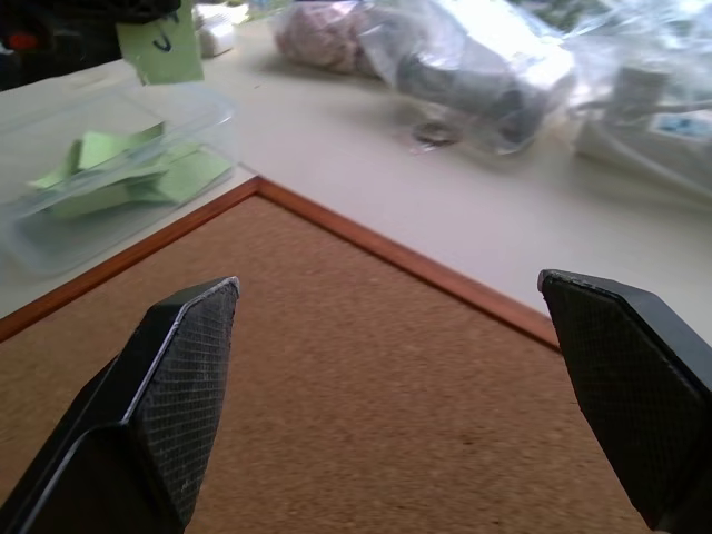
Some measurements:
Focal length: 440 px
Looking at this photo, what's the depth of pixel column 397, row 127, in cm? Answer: 44.4
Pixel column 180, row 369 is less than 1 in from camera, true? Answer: No
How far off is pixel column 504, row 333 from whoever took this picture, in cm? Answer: 24.6
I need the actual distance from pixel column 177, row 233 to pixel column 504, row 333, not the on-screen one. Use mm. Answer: 240
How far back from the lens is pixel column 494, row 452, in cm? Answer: 19.6
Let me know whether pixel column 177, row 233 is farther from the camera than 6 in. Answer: Yes
